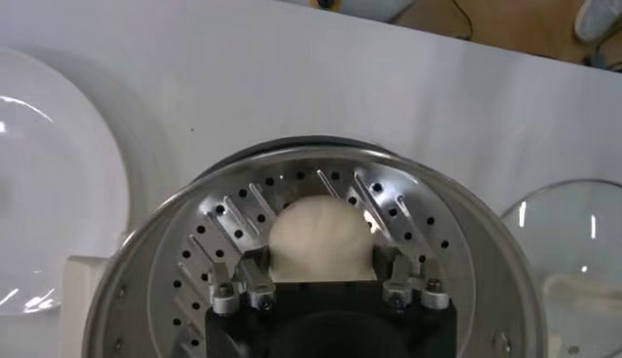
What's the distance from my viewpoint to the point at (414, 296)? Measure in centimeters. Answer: Roughly 15.5cm
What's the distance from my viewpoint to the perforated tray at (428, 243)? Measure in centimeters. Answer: Roughly 27.4cm
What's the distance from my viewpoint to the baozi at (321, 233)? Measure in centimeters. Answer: Roughly 22.7cm
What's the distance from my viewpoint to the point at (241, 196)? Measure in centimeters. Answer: Roughly 25.1cm
